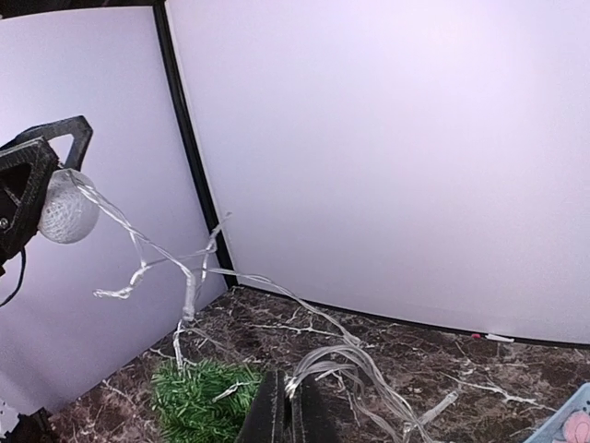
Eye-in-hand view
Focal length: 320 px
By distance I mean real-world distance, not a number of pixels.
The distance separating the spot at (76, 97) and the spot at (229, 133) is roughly 16.6 in.
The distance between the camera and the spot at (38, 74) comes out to 21.1 in.
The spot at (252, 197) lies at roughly 33.5 in from the camera.
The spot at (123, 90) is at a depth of 28.7 in.
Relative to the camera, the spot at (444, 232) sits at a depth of 22.2 in.
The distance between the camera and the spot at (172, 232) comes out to 34.8 in.
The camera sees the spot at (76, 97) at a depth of 24.7 in.
